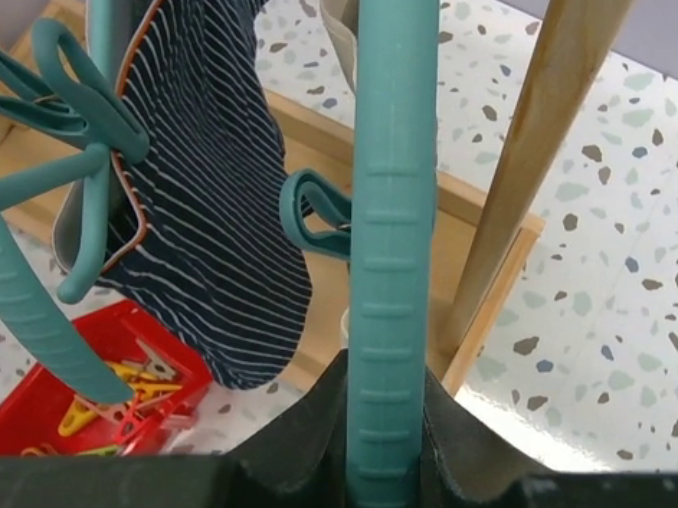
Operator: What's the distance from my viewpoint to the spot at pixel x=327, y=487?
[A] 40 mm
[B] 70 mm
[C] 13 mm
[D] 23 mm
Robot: B
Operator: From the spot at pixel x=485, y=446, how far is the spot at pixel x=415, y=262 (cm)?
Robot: 2.9 cm
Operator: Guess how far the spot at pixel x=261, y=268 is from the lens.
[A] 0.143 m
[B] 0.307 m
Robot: B
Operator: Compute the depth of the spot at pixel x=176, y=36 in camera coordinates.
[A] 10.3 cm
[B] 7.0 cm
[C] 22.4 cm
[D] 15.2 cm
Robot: C
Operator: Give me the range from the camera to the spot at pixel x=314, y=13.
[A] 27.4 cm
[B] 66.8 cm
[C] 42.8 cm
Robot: B
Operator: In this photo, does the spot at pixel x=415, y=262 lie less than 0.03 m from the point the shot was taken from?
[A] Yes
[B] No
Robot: B
